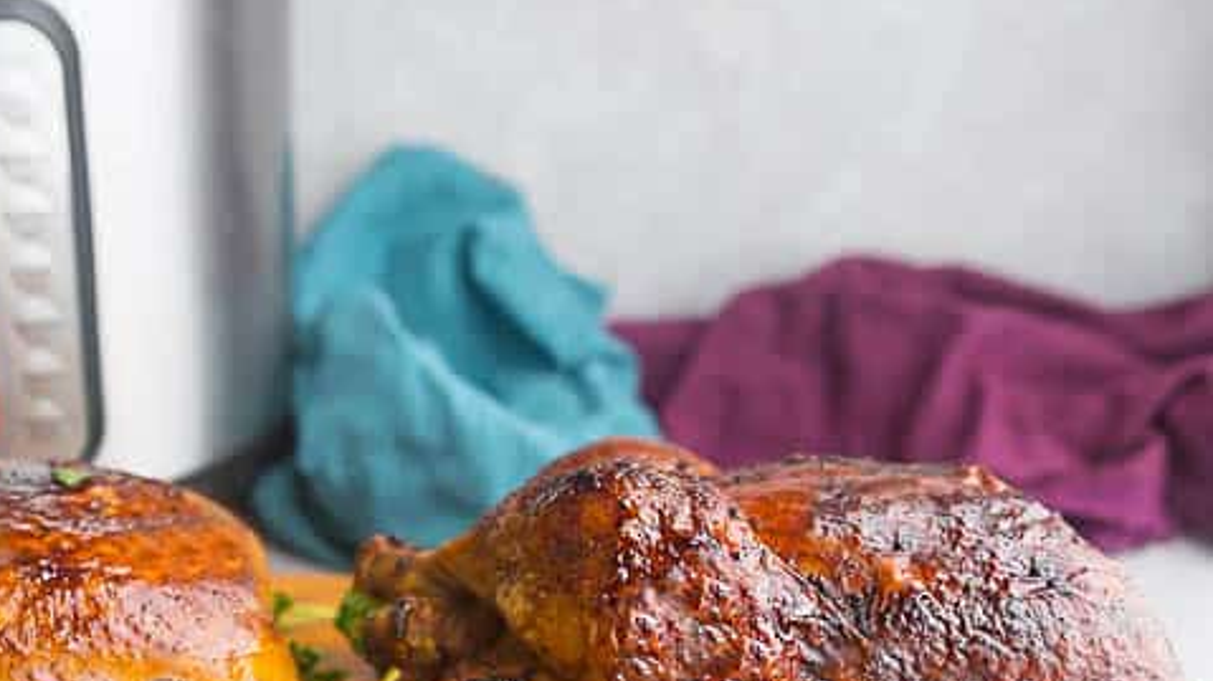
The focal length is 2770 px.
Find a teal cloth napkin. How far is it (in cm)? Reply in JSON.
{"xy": [431, 358], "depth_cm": 75.7}
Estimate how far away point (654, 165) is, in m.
0.874
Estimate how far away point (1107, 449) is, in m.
0.816
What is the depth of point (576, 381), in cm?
81.6
